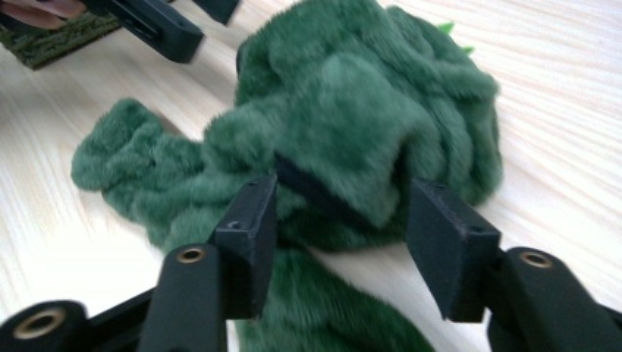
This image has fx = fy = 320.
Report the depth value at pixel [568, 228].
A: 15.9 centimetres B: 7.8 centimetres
A
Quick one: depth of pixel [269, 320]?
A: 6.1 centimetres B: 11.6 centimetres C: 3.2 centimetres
B
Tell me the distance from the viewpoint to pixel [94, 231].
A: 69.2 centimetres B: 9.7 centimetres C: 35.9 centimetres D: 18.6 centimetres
D
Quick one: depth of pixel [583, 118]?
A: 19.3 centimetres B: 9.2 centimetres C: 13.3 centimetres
A
